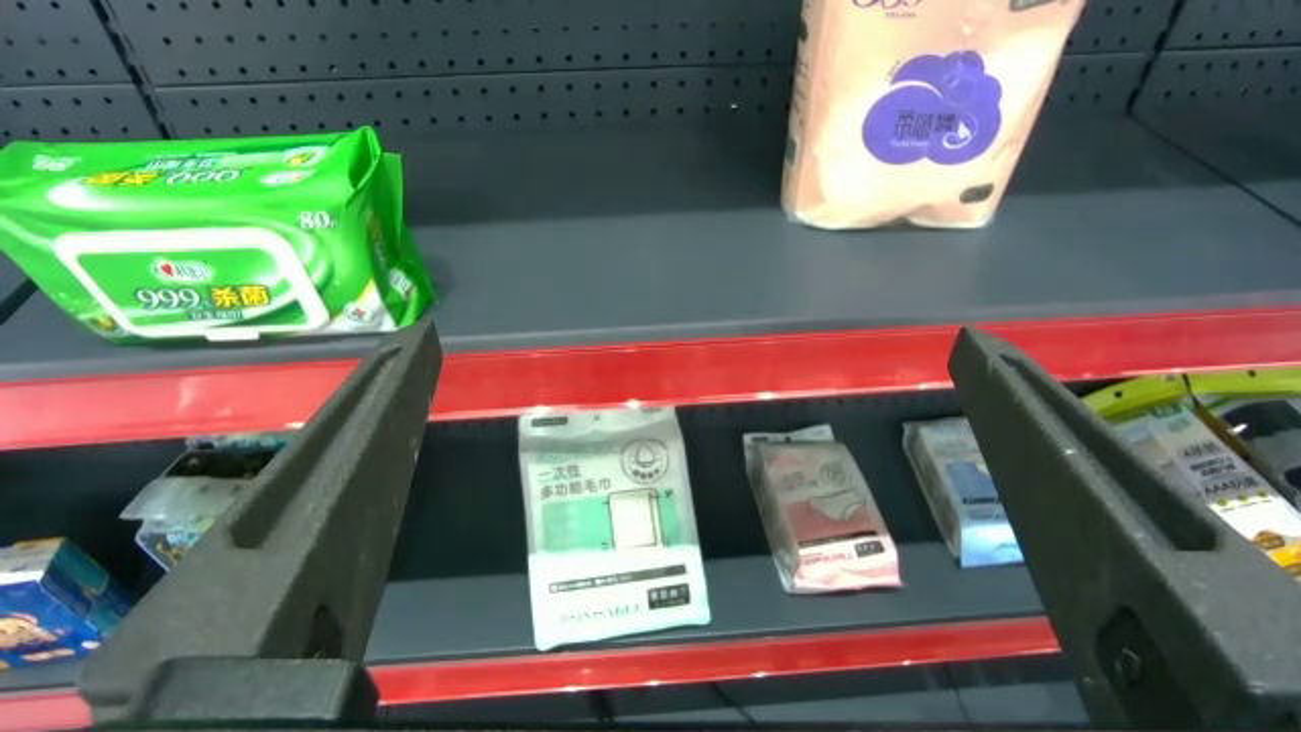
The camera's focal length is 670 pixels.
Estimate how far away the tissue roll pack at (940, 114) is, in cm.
40.6
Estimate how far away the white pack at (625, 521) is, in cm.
69.5
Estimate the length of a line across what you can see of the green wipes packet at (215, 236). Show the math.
Actual span ~ 11.4 cm
Opposite edges: (212, 141), (220, 340)
Span in pixels = sqrt((220 - 212)**2 + (340 - 141)**2) = 199 px
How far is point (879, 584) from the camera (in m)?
0.691
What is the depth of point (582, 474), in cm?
71.7
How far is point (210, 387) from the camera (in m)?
0.400
